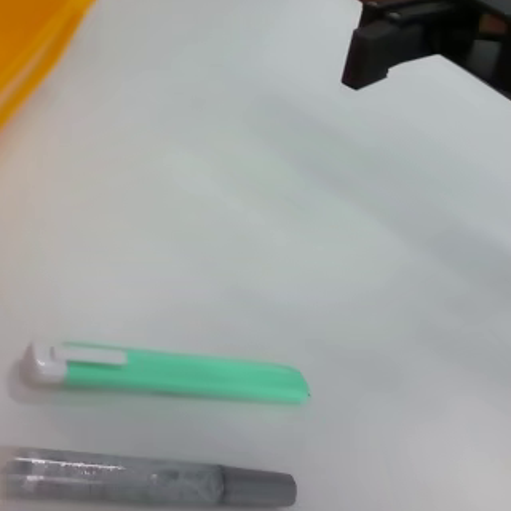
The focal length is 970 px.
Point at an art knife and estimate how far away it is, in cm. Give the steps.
Location: (173, 376)
Edge pixels: (163, 394), (166, 353)
Apparent size = √((166 - 163)² + (394 - 353)²) = 41 px
Actual size ≈ 1.6 cm
Distance = focal length · actual size / apparent size = 970 · 1.6 / 41 = 37.9 cm
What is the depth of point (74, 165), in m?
0.436
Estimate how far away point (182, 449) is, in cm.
36.4
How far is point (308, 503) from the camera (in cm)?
37.6
